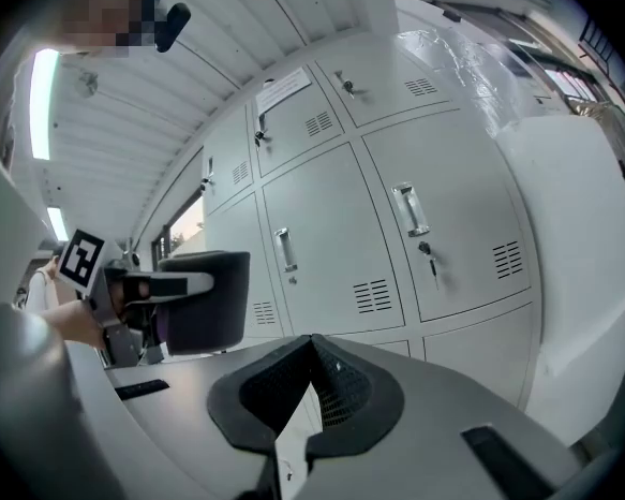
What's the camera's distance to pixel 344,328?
32.4 cm
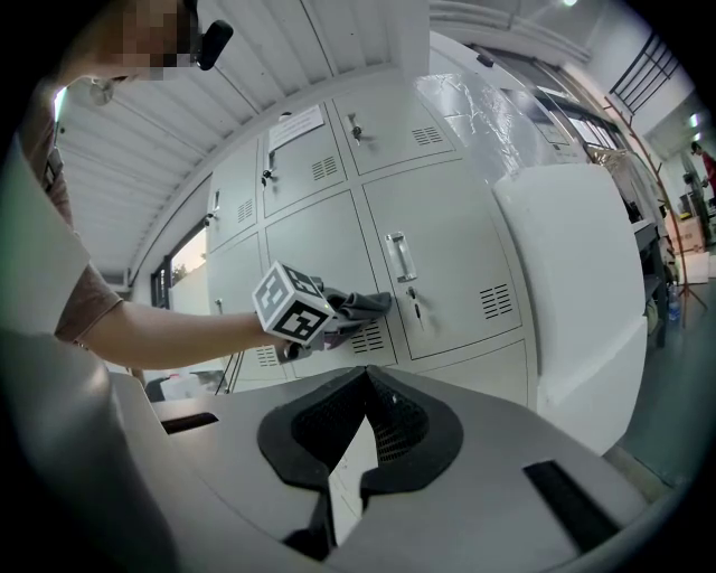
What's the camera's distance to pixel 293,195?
41.5 cm
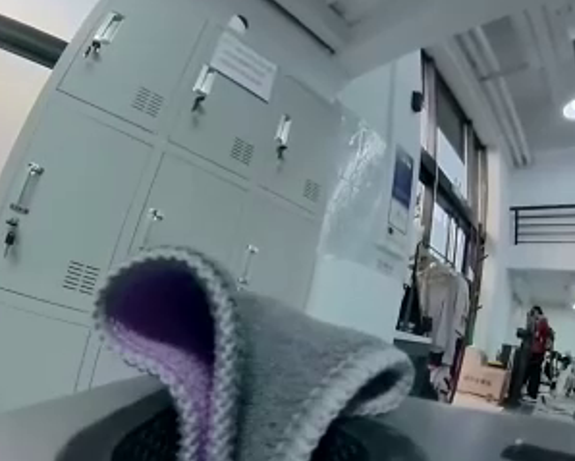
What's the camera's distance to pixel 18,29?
83.3 cm
